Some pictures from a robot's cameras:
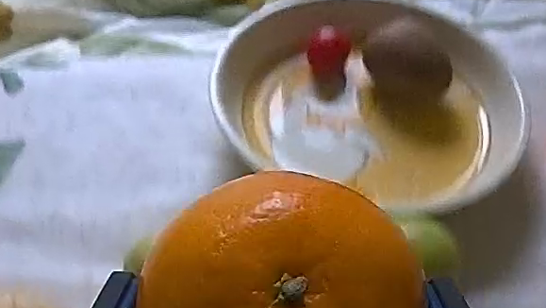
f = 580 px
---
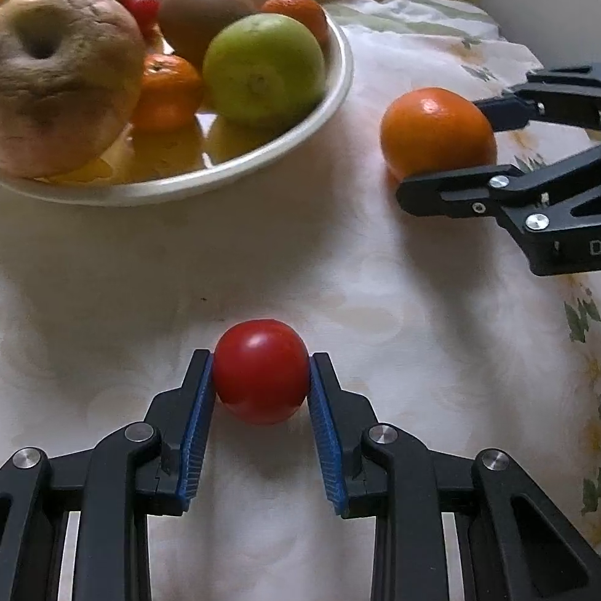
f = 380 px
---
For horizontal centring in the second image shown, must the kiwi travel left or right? Right
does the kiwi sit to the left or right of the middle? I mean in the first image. Right
